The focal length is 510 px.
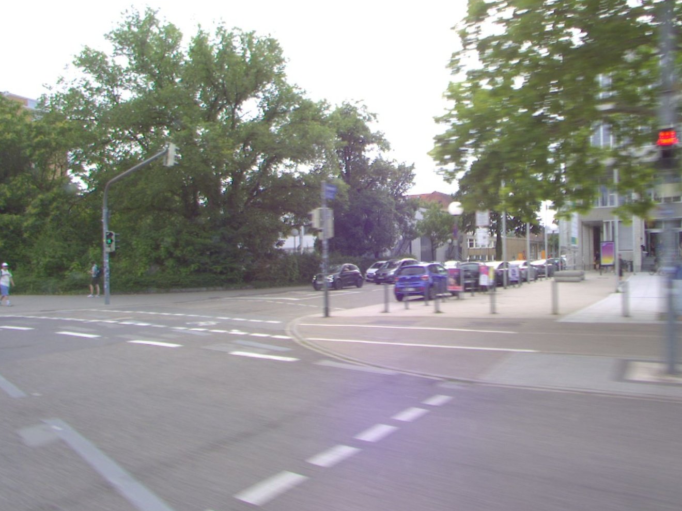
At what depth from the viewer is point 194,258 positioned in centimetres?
3054

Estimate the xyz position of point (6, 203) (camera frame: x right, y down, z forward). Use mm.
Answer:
(-19738, -2944, 32046)

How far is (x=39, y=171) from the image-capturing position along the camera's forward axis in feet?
123

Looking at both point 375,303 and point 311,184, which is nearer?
point 375,303

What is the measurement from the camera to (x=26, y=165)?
3448 cm

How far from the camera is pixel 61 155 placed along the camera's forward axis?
3063cm

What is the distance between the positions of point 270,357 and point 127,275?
2275 centimetres

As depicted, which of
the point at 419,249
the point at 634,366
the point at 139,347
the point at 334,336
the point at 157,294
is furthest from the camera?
the point at 419,249

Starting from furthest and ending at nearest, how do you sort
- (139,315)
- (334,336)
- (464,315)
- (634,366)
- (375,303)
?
(375,303), (139,315), (464,315), (334,336), (634,366)

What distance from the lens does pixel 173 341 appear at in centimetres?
1110

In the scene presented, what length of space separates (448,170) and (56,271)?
24.7m

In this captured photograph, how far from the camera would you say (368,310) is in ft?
58.0

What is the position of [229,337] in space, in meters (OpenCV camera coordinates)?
(-2.48, 1.79, 11.66)

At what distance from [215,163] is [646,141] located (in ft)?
74.9

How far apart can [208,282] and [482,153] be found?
2203 centimetres

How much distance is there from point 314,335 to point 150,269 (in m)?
22.3

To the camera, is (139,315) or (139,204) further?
(139,204)

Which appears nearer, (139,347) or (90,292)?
(139,347)

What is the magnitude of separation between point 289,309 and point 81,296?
13.9m

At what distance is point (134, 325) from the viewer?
14.2m

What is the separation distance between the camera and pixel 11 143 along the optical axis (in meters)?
33.3

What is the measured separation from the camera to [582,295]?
22750mm

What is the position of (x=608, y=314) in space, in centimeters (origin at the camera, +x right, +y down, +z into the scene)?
(739, 156, 1340)
